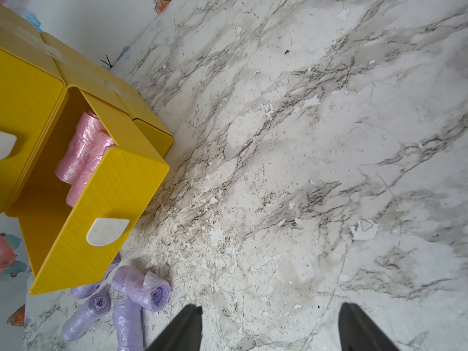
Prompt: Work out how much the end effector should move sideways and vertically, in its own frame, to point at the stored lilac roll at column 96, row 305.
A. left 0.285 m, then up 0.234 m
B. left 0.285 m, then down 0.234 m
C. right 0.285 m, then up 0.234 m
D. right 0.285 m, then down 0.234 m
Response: B

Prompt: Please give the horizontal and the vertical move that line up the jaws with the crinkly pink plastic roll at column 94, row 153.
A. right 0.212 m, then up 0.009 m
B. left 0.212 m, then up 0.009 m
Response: B

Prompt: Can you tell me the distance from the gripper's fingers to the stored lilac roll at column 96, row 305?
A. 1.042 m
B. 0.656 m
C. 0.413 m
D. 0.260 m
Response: C

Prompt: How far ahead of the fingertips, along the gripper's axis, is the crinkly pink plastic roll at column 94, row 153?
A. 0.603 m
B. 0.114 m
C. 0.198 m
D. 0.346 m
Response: C

